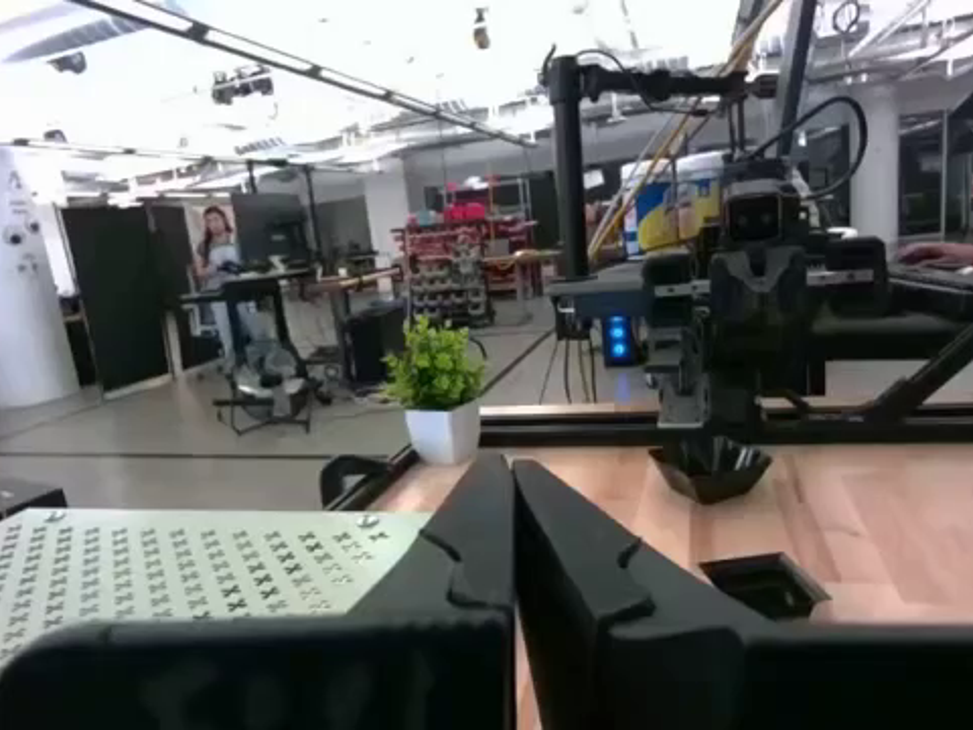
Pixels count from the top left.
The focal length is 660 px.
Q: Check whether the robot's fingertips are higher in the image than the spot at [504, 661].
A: yes
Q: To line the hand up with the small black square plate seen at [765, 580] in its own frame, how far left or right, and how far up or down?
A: 18 cm to the right; 20 cm down
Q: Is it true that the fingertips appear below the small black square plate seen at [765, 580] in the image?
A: no
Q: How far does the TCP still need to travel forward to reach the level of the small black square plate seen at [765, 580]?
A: approx. 23 cm
